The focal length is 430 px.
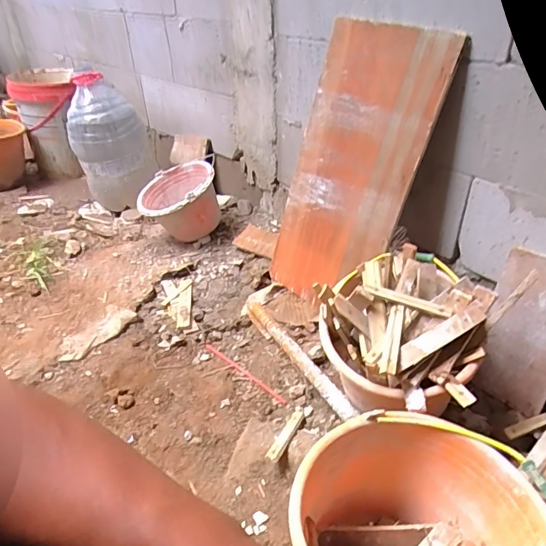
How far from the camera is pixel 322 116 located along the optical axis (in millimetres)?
1013

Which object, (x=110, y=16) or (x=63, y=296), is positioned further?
(x=110, y=16)

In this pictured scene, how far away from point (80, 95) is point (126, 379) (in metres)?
1.022

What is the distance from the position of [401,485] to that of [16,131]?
6.391ft

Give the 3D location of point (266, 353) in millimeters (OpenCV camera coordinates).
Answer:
(-16, 196, 1055)

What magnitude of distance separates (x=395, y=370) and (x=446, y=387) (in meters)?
0.104

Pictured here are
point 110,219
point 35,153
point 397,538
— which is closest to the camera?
point 397,538

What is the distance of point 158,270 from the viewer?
1.253m

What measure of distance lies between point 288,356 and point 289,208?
1.269 ft

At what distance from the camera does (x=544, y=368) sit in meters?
0.842

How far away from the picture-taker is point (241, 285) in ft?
4.075

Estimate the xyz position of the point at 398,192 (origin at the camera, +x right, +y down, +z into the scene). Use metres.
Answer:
(0.260, -0.167, 0.897)

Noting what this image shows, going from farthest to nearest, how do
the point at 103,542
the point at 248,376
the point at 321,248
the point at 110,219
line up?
the point at 110,219, the point at 321,248, the point at 248,376, the point at 103,542

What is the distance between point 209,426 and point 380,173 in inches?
24.96

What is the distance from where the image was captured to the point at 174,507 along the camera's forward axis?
0.842 ft

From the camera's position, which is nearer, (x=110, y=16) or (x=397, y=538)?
(x=397, y=538)

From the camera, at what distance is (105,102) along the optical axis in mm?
1471

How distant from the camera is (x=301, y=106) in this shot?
1182mm

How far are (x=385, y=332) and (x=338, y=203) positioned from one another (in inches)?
15.69

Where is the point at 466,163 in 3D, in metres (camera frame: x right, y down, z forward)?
(0.383, -0.217, 0.859)

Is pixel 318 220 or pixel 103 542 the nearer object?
pixel 103 542

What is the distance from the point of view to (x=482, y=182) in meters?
0.856

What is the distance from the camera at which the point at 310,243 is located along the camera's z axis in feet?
3.667
